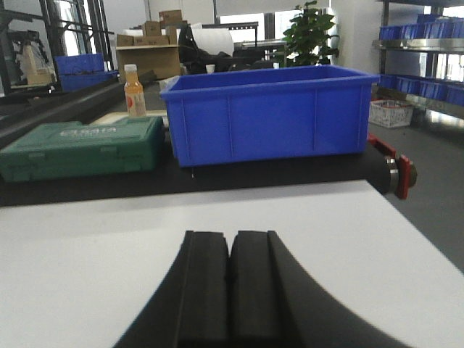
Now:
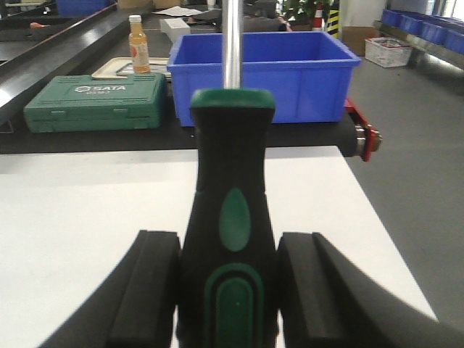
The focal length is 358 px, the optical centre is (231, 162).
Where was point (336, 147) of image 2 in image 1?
[366, 182]
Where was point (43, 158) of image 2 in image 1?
[15, 210]
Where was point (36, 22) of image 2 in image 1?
[38, 96]
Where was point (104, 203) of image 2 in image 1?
[79, 256]
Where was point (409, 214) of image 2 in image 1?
hidden
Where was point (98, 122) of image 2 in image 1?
[83, 165]
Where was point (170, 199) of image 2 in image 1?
[165, 246]
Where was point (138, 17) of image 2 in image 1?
[135, 67]
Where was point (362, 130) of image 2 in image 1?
[393, 161]
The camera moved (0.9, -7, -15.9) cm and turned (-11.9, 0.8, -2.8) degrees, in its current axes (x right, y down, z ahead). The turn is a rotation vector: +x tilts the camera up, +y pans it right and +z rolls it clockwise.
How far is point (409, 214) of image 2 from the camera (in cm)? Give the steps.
Same point in image 1: hidden, so can't triangulate
Depth ~ 187.1 cm
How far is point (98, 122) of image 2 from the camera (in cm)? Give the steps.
Same point in image 1: (83, 165)
Lens distortion: small
Corrected for the turn = (83, 165) rotated by (11.9, -0.8, 2.8) degrees = (76, 82)
Disparity in y = 82 - 122 = -40 px
Pixels from centre = 82 - 162 = -80 px
Depth = (focal length * move down - pixels from centre * move ahead) / disparity = (358 * (-7) - (-80) * (-15.9)) / (-40) = (-2506 - 1272) / (-40) = -3778 / (-40) = 94.5 cm
